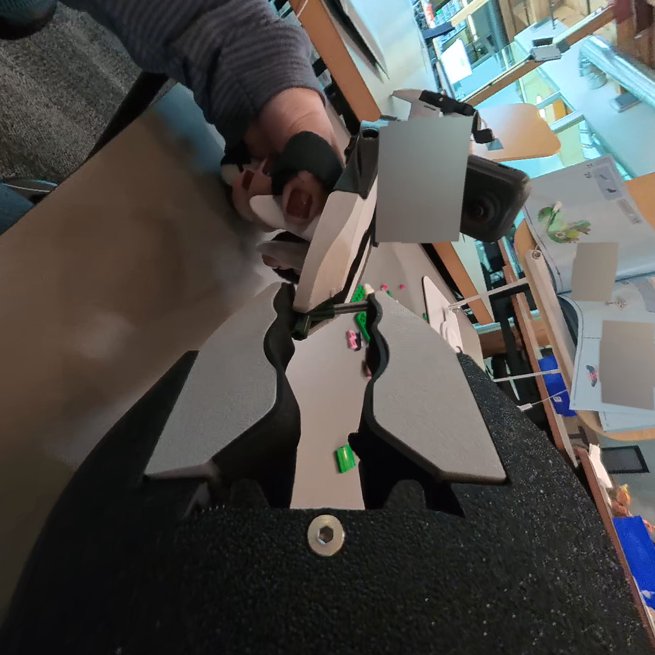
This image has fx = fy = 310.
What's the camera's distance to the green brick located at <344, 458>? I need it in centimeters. approximately 23.3 centimeters
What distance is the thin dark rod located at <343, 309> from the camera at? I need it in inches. approximately 5.1 inches
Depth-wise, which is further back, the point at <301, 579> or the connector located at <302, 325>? the connector located at <302, 325>
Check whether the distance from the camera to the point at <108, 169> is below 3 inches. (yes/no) no
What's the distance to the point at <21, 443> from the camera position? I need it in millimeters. approximately 107 millimeters
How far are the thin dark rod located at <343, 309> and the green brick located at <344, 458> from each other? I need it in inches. approximately 5.7 inches
